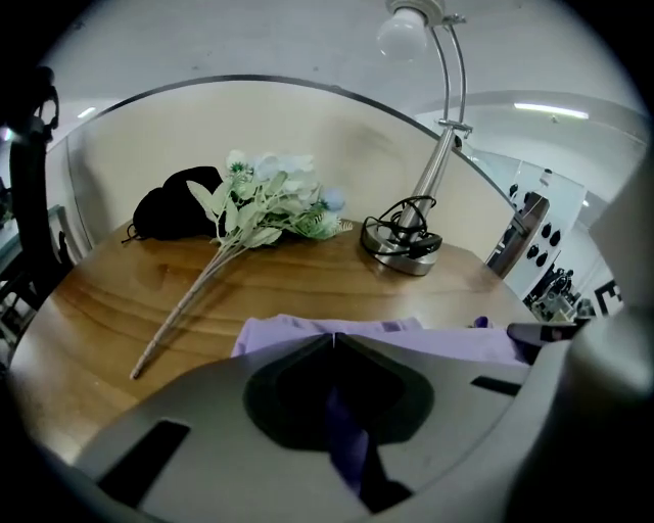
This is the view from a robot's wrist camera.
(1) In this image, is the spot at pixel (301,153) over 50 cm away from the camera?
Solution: nope
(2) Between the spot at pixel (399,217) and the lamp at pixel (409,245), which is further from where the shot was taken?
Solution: spot at pixel (399,217)
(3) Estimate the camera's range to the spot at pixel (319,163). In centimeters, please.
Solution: 27.7
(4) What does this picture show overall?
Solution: A wrist or gripper camera looks over a wooden table holding an artificial-looking flower stem, a black item, a metal lamp with its cord wrapped around it, and a light purple cloth near the gripper.
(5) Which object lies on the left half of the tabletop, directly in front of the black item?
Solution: It is a stem of pale flowers with green leaves.
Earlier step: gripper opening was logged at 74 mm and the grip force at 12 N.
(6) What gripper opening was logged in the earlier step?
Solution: 74 mm
